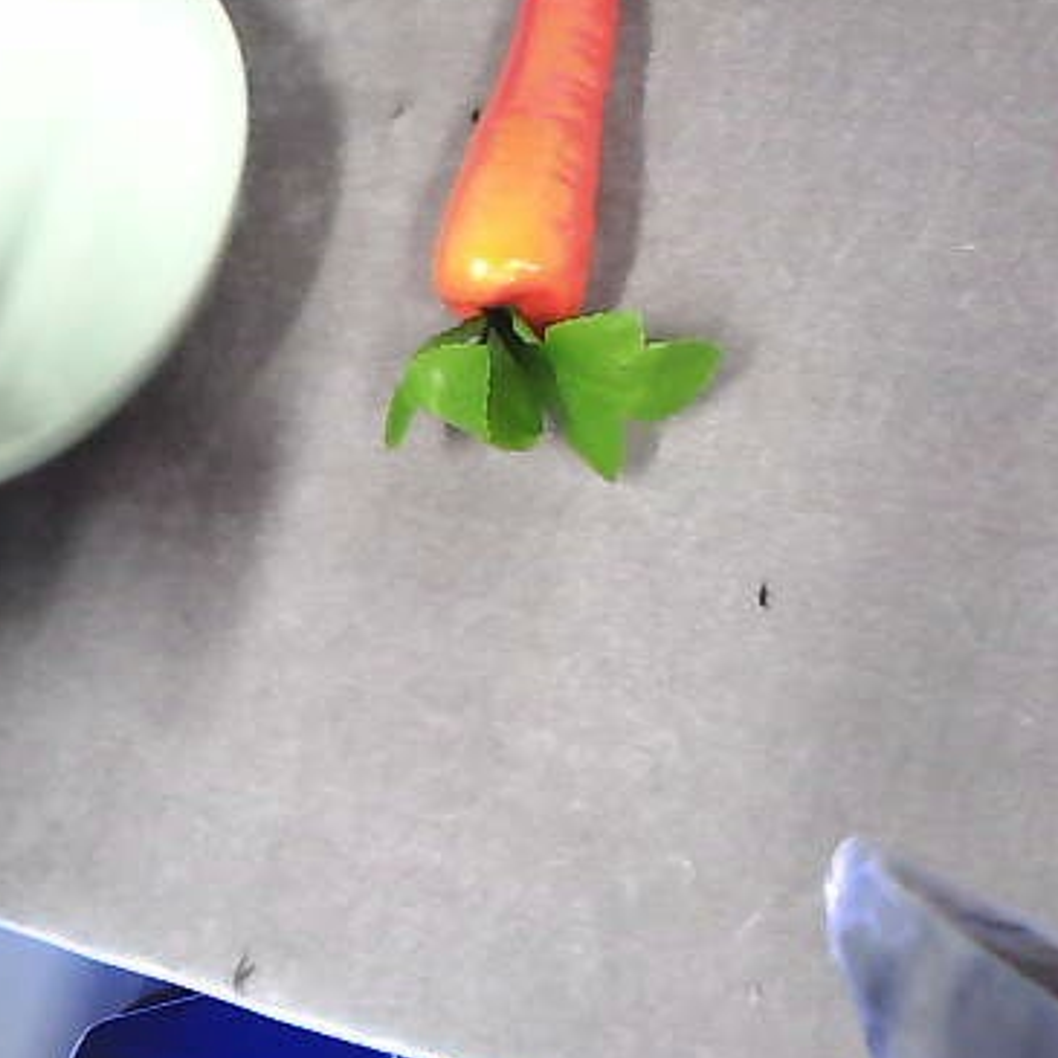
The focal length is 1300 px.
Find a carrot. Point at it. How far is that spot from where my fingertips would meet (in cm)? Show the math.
Where the fingertips would meet: at (393, 877), depth ~ 13.4 cm
Carrot: at (523, 207), depth ~ 32.4 cm
Ahead = object depth - fingertip depth = 32.4 - 13.4 = 19.0 cm
Right of the fingertips ~ 3.2 cm
Down from the fingertips ~ -13.0 cm
Straight-line distance = sqrt(ahead**2 + right**2 + down**2) = sqrt(19.0**2 + 3.2**2 + (-13.0)**2) = 23.2 cm
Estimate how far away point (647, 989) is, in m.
0.307
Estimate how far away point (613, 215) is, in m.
0.356
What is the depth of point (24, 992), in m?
1.111
